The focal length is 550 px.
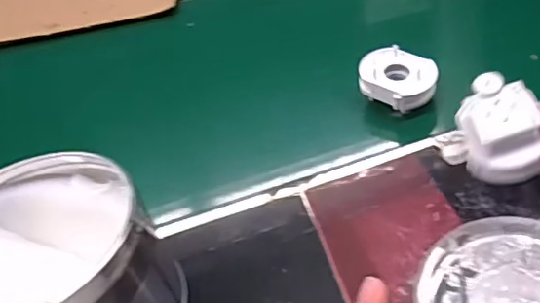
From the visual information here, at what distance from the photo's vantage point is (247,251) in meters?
0.434

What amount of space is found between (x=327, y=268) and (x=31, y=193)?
7.99 inches

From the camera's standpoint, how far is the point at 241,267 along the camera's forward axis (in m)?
0.426

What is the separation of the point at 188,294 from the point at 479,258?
0.206 m

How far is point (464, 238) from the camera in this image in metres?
0.389

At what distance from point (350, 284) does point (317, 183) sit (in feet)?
0.332

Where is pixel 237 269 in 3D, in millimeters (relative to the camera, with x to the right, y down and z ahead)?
(-20, 85, 425)

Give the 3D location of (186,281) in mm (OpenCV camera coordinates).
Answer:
(-56, 92, 423)

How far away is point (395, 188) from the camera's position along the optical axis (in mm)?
441

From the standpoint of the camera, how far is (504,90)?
37.0 cm

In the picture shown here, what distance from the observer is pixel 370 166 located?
1.538 feet

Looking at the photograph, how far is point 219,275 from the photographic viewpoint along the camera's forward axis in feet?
1.393

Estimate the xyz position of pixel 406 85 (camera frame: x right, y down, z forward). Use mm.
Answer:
(127, -61, 488)

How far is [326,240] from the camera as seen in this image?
421 millimetres

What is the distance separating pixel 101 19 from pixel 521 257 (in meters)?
0.589

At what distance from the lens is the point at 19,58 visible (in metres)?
0.721
